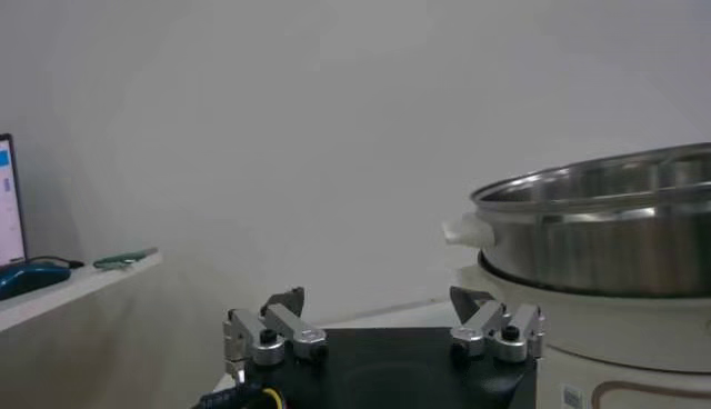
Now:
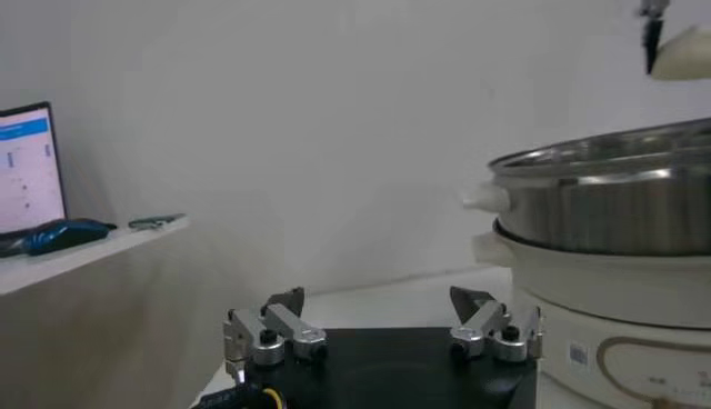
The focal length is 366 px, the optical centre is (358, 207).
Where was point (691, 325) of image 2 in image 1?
[687, 369]
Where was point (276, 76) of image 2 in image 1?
[252, 105]
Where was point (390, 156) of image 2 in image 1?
[370, 184]
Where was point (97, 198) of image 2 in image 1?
[62, 233]
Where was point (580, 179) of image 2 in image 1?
[565, 216]
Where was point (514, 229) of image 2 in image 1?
[499, 264]
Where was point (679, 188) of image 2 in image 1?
[665, 227]
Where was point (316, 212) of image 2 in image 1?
[295, 243]
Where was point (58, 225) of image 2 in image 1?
[14, 268]
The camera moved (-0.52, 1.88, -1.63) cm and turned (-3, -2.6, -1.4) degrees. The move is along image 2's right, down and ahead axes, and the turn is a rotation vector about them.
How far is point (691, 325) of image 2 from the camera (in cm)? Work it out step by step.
Match in image 1: (687, 369)
Lens distortion: small
Without the rotation = (687, 369) rotated by (3, 2.6, 1.4) degrees = (706, 361)
Disparity in y = 361 − 325 = 36 px
Pixels from centre = 361 − 207 = 154 px
Depth = (focal length × move down − pixels from centre × move ahead) ÷ disparity = (366 × 1.88 − 154 × (-1.63)) ÷ 36 = (688.08 − (-251.02)) ÷ 36 = 939.1 ÷ 36 = 26.1 cm
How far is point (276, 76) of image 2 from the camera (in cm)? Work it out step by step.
Match in image 1: (252, 105)
Lens distortion: small
Without the rotation = (252, 105) rotated by (3, 2.6, 1.4) degrees = (271, 83)
Disparity in y = 83 − 76 = 7 px, too small to triangulate
Depth by eye ≈ 69.4 cm
